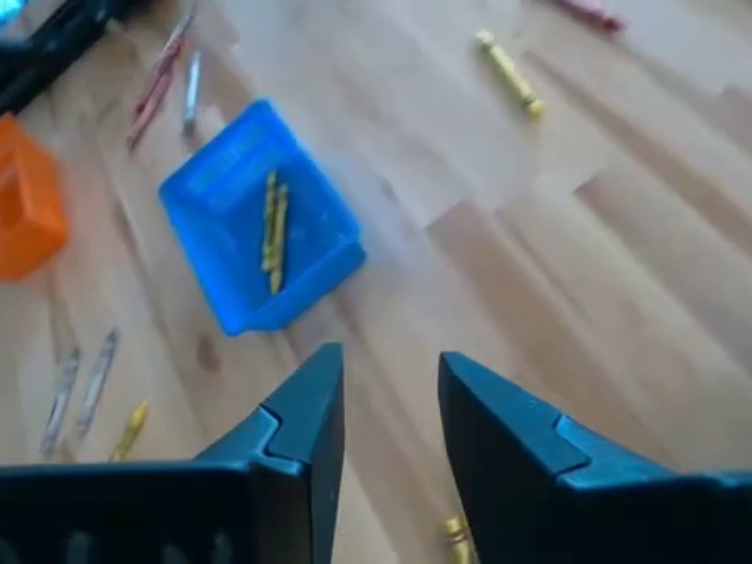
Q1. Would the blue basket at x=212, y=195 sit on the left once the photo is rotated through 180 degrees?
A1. no

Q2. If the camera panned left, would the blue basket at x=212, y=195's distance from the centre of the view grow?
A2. no

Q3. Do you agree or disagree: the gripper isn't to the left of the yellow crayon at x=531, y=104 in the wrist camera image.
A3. disagree

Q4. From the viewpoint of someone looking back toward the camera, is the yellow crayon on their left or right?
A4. left

